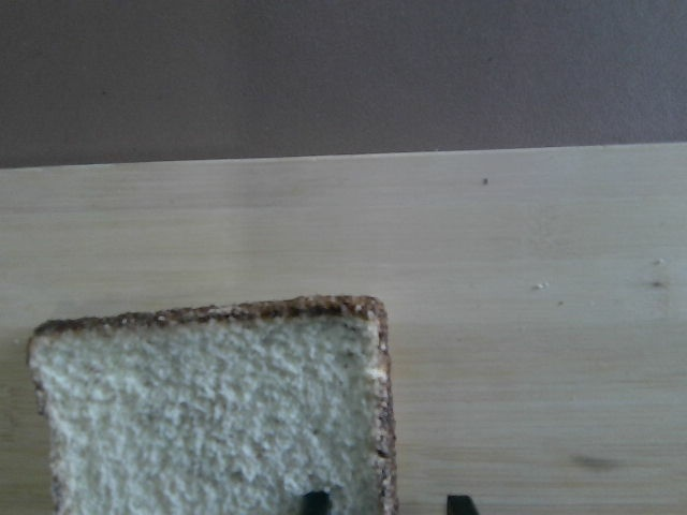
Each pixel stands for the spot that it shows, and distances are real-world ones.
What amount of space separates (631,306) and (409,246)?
0.072m

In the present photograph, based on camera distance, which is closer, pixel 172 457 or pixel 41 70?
pixel 172 457

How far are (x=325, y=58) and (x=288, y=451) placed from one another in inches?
5.15

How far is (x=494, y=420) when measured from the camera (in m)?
0.157

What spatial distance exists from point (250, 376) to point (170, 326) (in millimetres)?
29

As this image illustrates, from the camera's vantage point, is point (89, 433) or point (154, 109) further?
point (154, 109)

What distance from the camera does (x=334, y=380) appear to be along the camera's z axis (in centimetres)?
15.1

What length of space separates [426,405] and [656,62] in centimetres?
13.8

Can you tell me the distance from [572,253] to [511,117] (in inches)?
2.00

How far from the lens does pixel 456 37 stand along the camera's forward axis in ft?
0.561

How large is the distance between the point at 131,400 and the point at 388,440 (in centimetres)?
8.0

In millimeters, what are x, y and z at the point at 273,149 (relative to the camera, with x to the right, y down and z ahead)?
(-25, -37, 174)

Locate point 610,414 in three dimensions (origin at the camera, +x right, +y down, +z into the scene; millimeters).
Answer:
(83, 50, 155)

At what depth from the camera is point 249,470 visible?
0.149 m

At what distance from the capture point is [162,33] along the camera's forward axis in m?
0.177

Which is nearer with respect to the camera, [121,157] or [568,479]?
[568,479]

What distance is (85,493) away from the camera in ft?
0.503

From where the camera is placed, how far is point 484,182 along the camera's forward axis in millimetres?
158

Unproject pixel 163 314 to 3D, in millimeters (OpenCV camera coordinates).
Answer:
(-57, 19, 156)

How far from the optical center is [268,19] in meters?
0.175

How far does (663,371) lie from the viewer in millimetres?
154
